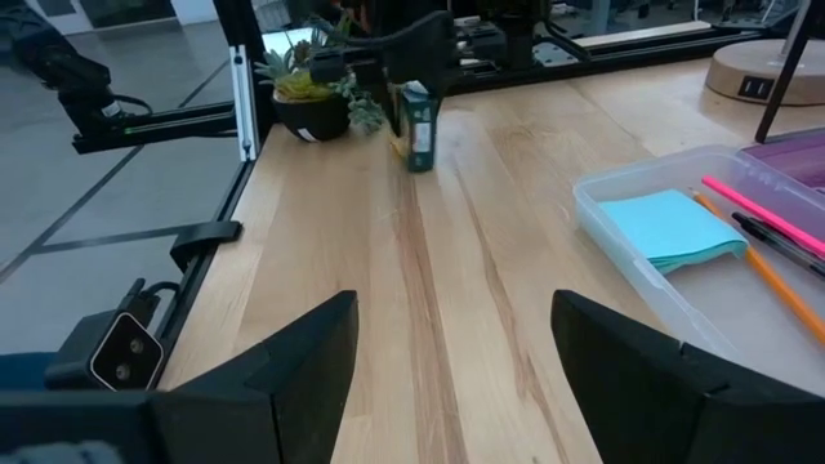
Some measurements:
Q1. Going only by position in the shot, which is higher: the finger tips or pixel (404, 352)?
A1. the finger tips

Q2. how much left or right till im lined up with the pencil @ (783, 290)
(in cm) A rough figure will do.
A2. 21 centimeters right

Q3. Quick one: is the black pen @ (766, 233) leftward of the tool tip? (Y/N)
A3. N

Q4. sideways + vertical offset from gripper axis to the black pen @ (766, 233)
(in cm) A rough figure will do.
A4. 23 centimeters right, then 4 centimeters down

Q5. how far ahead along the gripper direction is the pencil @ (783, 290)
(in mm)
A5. 123 millimeters

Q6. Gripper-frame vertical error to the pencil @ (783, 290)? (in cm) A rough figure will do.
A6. 6 centimeters down

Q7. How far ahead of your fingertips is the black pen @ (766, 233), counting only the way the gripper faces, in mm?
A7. 168 millimeters

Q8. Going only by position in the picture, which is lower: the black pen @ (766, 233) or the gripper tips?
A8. the gripper tips

